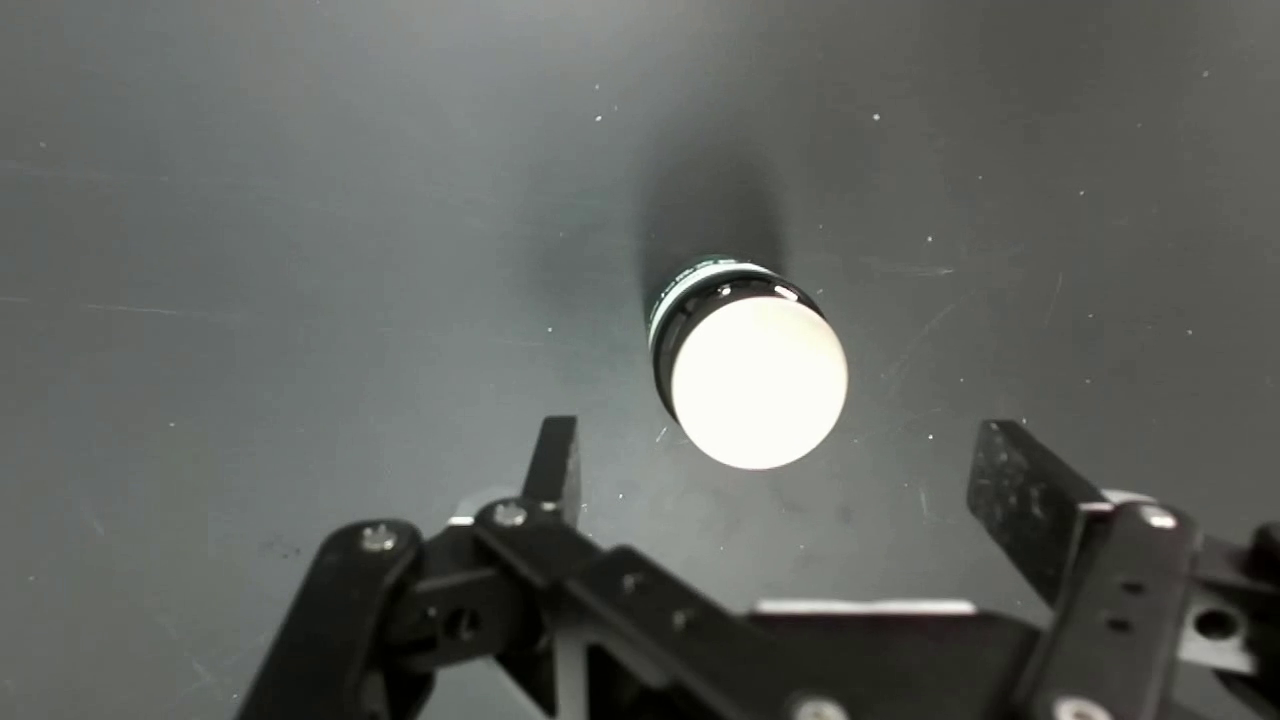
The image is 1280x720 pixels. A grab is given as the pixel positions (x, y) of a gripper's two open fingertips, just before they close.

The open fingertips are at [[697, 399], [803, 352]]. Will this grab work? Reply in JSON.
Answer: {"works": false, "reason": "too_narrow"}

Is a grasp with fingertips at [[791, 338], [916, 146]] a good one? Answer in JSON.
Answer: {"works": false, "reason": "finger_hits_object"}

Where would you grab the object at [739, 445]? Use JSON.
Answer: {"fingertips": [[651, 420], [834, 292]]}

